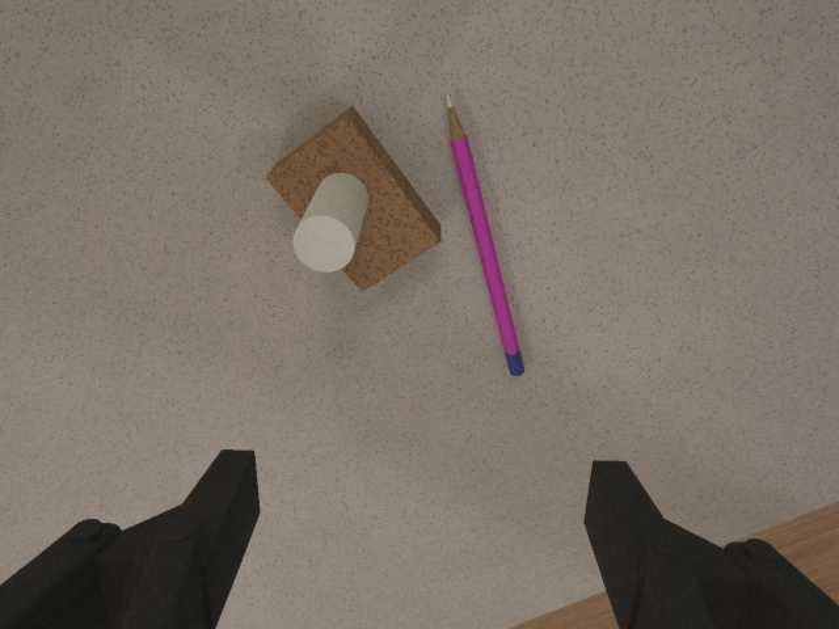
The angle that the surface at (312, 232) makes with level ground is 0°.
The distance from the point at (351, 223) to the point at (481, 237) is 8 cm.
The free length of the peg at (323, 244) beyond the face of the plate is 5 cm.
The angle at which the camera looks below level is 60°.
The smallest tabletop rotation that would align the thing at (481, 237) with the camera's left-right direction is 74°.
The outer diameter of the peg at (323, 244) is 2 cm.
